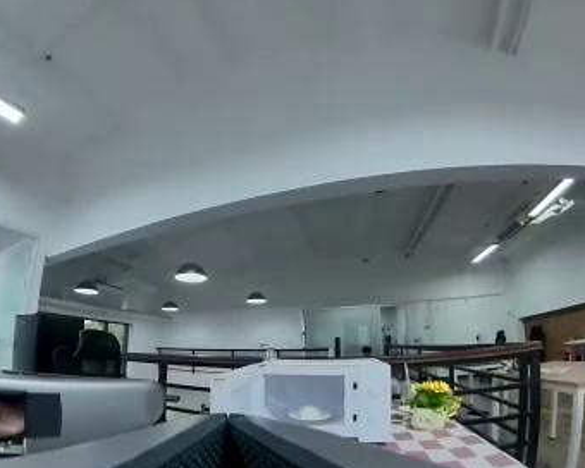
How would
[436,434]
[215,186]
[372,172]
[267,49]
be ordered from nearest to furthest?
1. [436,434]
2. [372,172]
3. [215,186]
4. [267,49]

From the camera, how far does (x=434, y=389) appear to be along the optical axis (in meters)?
0.811

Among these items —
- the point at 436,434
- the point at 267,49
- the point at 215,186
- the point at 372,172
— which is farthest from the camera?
the point at 267,49

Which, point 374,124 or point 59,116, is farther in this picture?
point 59,116

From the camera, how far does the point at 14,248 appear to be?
229.4 centimetres

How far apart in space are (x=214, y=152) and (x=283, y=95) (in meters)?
0.805

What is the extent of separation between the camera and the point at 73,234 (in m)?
2.401

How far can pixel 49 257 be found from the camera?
7.834 ft

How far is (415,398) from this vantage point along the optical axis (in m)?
0.847

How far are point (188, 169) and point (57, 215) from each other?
2182mm

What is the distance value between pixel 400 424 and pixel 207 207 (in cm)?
187.9

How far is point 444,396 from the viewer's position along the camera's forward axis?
788 millimetres

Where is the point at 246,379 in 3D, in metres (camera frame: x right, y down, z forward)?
(-0.122, 0.425, 0.676)

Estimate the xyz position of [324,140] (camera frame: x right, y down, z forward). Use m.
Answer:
(0.252, -0.715, 2.032)

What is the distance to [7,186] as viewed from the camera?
2004 millimetres

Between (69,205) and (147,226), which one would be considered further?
(69,205)

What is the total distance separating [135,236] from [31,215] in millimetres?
1692

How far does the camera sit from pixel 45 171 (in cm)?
254.9

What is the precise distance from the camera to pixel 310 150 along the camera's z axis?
2.017 meters

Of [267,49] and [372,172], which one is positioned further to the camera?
[267,49]

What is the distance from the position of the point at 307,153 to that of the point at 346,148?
29.0 cm

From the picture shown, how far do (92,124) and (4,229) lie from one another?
1.691 metres

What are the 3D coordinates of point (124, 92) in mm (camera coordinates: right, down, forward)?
(-1733, -1669, 2409)
